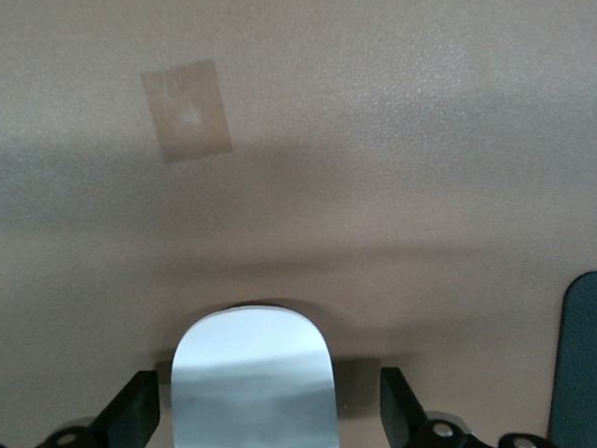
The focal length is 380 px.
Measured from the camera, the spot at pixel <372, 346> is 149 mm away.
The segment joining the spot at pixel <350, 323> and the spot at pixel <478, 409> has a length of 68 mm.
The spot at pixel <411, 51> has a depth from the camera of 126 mm.
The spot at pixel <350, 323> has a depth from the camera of 146 mm.
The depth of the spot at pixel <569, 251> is 144 mm.
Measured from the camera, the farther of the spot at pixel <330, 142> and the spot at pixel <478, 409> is the spot at pixel <478, 409>.
